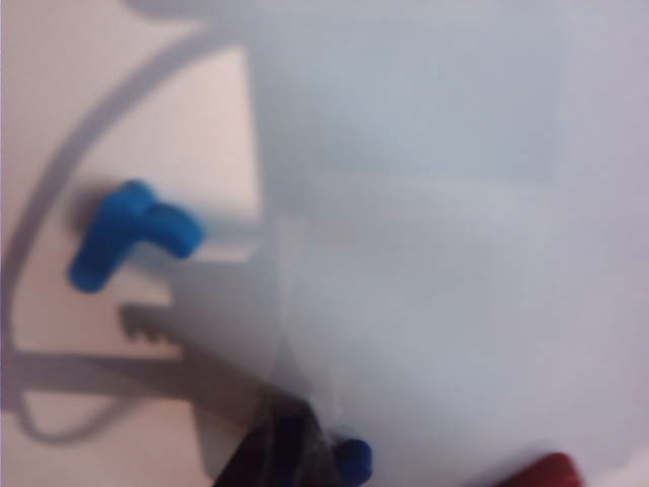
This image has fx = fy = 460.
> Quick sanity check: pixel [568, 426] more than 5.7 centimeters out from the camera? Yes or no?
Yes.
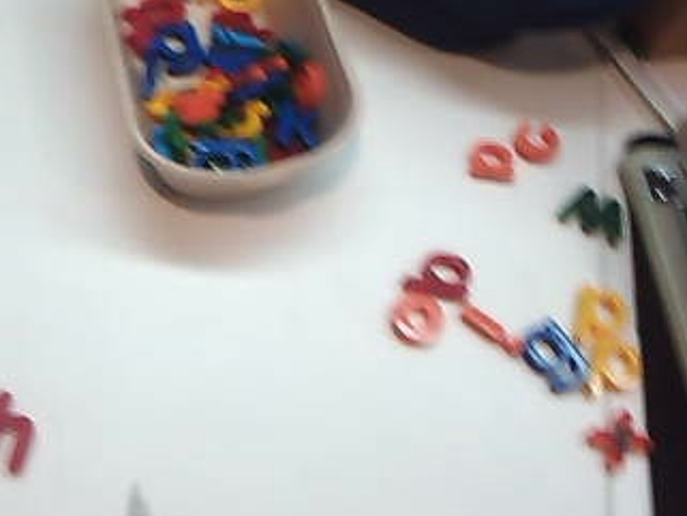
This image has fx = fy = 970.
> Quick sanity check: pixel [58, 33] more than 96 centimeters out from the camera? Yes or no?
No.
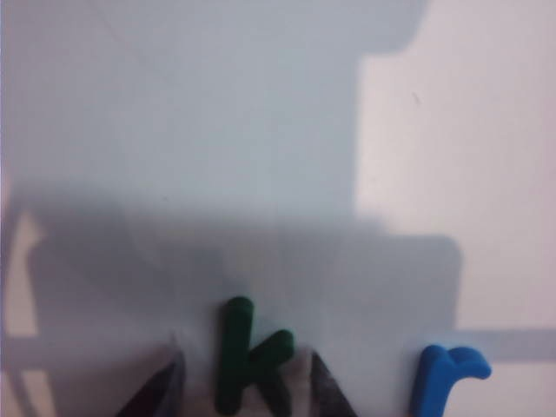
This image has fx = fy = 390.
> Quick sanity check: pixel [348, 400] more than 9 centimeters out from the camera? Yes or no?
Yes.
